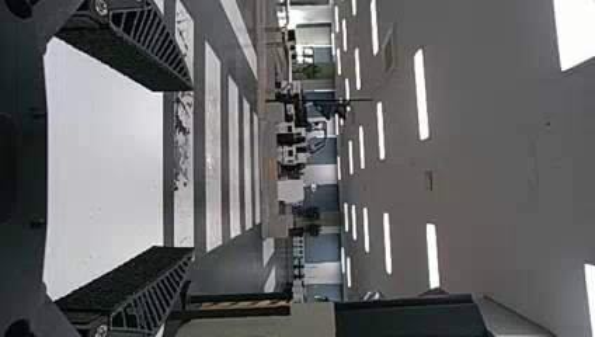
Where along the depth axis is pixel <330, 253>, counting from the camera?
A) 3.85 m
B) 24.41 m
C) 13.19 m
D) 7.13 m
C)
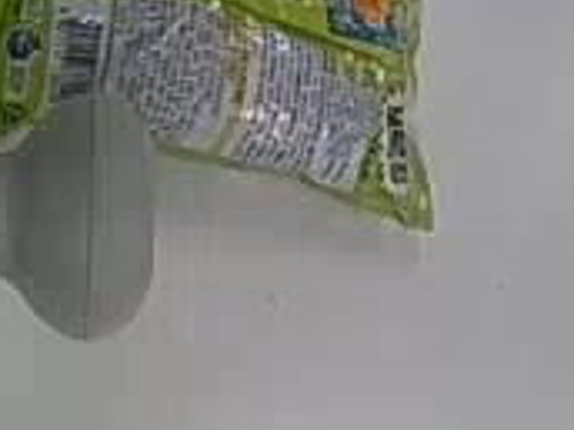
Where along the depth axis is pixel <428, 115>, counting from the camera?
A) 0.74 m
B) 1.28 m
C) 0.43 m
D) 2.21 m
C)
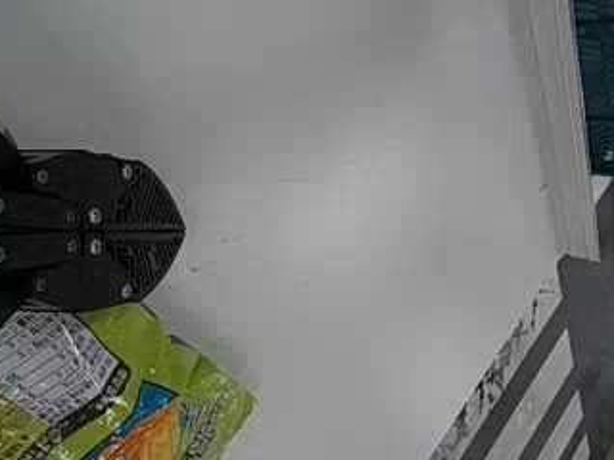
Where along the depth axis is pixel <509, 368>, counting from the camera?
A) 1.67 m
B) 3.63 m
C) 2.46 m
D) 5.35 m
C)
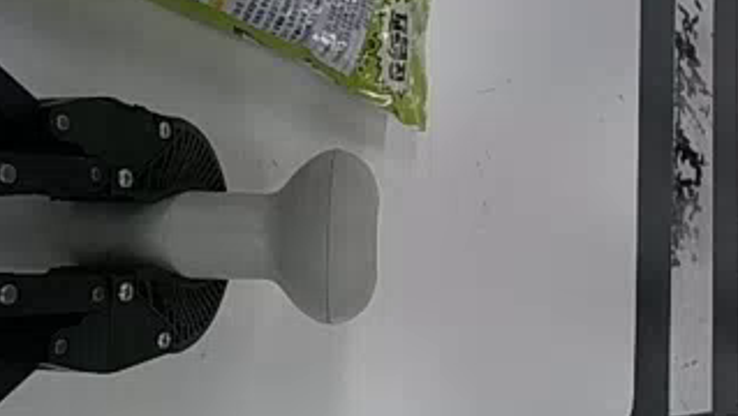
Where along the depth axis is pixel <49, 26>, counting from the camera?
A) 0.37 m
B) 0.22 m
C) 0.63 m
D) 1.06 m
B)
